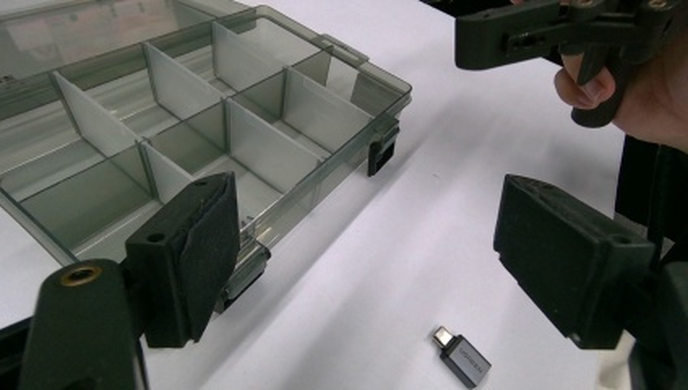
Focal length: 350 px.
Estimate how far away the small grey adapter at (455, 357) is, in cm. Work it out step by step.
Physical span ≈ 1.5 cm
Edge pixels: (446, 366), (471, 344)
Span in the image = sqrt((471 - 446)^2 + (366 - 344)^2) = 33 px
Distance = focal length * physical span / span in the image = 350 * 1.5 / 33 = 15.9 cm
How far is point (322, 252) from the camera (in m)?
0.185
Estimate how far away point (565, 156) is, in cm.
29.6
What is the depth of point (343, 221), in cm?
20.0
